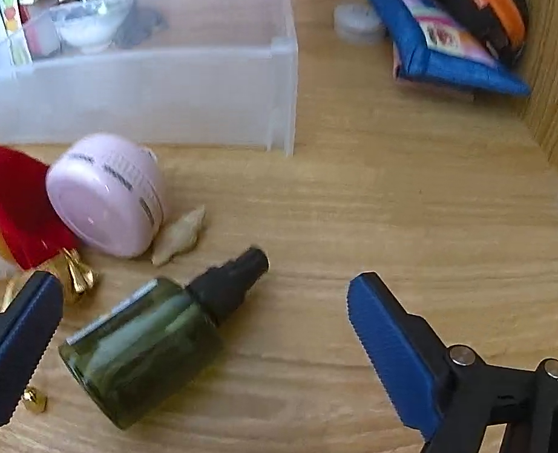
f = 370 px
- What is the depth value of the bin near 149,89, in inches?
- 8.4 inches
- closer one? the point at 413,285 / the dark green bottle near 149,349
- the dark green bottle near 149,349
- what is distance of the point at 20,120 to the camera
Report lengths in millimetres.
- 229 millimetres
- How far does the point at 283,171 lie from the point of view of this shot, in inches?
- 9.4 inches
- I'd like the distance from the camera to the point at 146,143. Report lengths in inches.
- 9.9 inches
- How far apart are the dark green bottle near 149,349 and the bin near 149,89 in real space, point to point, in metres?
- 0.164 metres
